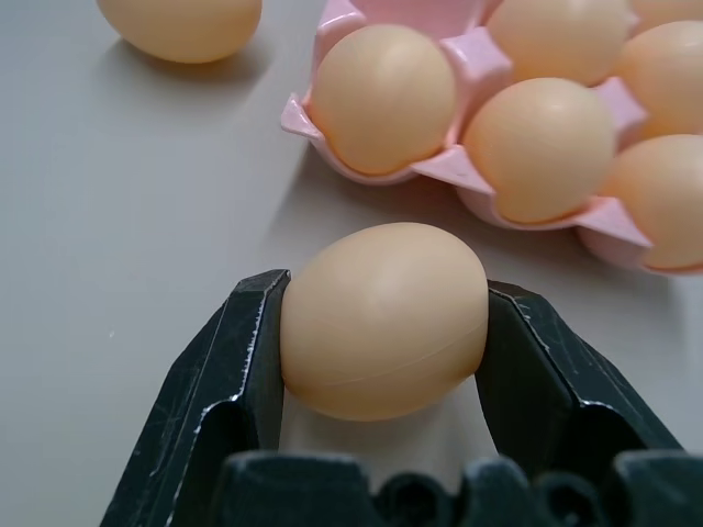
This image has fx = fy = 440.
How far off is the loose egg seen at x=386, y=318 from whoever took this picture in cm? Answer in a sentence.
Measured from the camera, the loose egg seen at x=386, y=318 is 7.5 cm away.

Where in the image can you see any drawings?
I can't spot any drawings.

